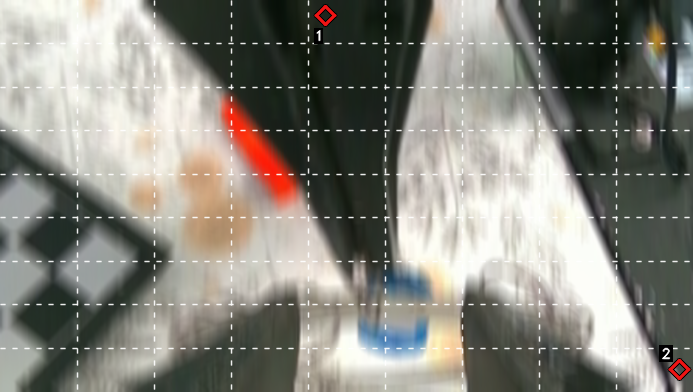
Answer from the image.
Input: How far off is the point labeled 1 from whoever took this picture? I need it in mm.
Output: 110
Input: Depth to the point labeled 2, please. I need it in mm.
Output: 367
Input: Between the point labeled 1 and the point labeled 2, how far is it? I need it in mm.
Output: 348
